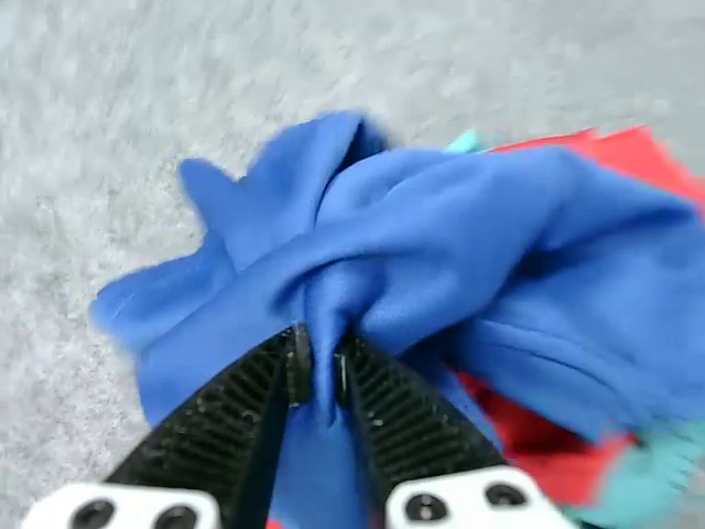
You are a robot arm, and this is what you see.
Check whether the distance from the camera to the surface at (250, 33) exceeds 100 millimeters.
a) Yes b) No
a
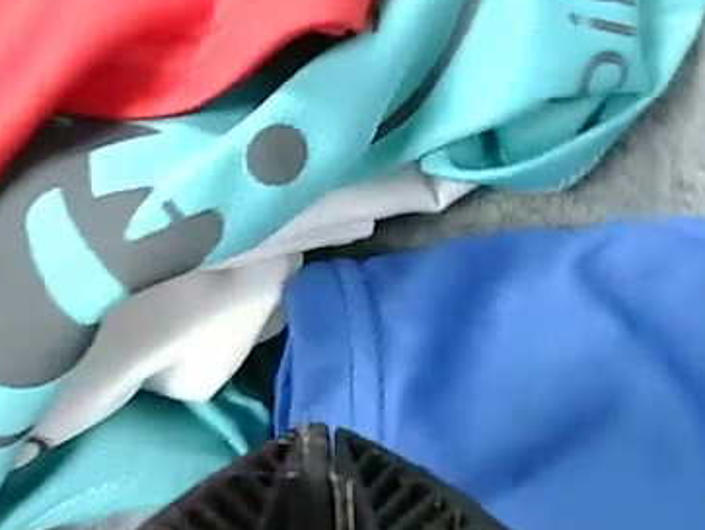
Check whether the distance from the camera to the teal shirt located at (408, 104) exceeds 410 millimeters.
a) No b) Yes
a
